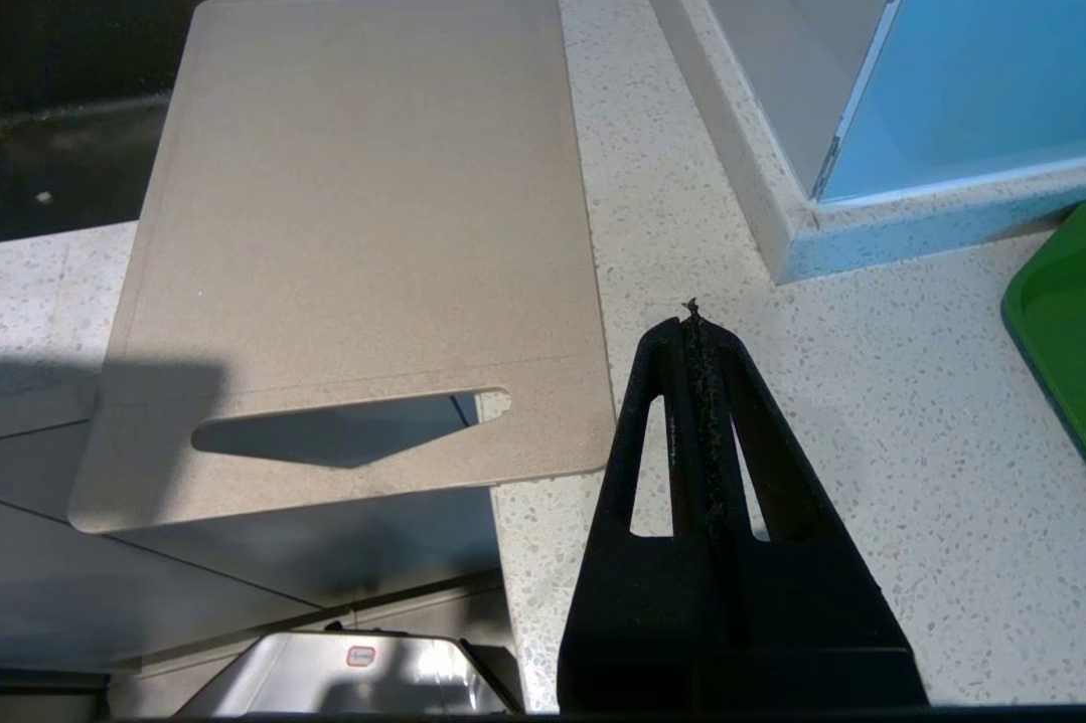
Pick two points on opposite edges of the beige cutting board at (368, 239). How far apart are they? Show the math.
Real span ≈ 25.9 cm
Edge pixels: (128, 270), (585, 212)
Span in the image = √((585 - 128)² + (270 - 212)²) = 461 px
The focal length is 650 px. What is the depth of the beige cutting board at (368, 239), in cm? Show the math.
Depth = focal length × real span / span in the image = 650 × 25.9 / 461 = 36.5 cm
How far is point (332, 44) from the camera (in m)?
0.45
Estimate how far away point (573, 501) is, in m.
0.31
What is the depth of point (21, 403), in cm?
32.9
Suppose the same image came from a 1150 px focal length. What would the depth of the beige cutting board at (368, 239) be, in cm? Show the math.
Depth = focal length × real span / span in the image = 1150 × 25.9 / 461 = 64.6 cm
